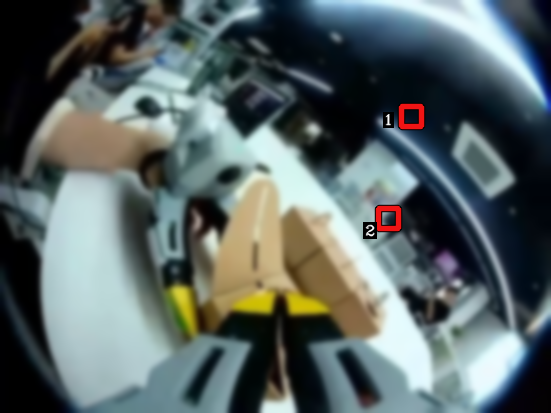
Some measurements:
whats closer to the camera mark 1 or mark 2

mark 1

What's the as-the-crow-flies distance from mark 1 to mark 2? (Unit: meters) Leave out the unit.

2.53

